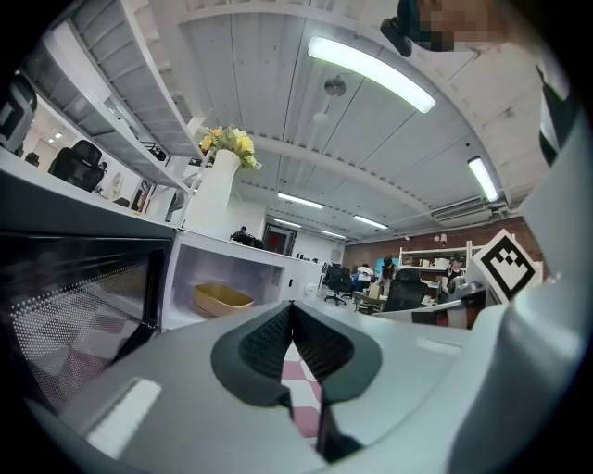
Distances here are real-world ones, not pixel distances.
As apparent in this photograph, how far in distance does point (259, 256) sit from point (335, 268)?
4.235 meters

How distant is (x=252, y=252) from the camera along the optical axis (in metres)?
0.346

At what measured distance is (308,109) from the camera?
1.508m

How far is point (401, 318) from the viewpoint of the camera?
10.5 cm

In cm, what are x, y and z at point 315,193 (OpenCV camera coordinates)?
(63.0, -113.6, 373.0)

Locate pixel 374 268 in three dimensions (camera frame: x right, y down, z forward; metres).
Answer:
(2.803, 1.188, 4.300)

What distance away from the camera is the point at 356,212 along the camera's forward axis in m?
4.219

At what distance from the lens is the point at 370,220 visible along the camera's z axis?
3.630 metres

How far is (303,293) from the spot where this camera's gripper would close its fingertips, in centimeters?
32.1

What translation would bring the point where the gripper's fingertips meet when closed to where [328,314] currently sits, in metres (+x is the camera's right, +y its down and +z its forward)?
(0.016, 0.000, -0.027)

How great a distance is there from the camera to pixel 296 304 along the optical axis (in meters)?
0.103

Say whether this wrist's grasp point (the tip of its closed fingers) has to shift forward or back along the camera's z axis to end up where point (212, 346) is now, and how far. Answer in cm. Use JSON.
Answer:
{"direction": "back", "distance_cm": 6.7}

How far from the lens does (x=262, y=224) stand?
14.850 ft

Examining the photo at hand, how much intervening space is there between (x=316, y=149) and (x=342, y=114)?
0.825m

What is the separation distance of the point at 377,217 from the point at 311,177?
2.640 m

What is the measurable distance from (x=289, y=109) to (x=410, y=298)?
2.883 m

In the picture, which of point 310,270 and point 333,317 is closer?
point 333,317

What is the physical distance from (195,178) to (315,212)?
11.885ft

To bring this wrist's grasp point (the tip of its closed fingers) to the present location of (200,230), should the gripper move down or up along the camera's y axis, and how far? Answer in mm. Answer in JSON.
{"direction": "up", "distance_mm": 61}

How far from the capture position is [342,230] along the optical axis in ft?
15.956

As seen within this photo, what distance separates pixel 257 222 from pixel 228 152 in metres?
4.291

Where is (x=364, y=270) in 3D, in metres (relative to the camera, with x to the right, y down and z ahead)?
(2.329, 1.187, 4.157)

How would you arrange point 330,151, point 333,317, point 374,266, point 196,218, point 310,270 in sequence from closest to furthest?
point 333,317, point 196,218, point 310,270, point 330,151, point 374,266

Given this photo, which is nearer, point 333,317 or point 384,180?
point 333,317

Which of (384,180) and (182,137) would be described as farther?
(384,180)

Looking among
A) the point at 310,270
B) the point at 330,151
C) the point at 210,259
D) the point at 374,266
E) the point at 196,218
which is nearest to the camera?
the point at 196,218

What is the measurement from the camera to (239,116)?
5.813 feet
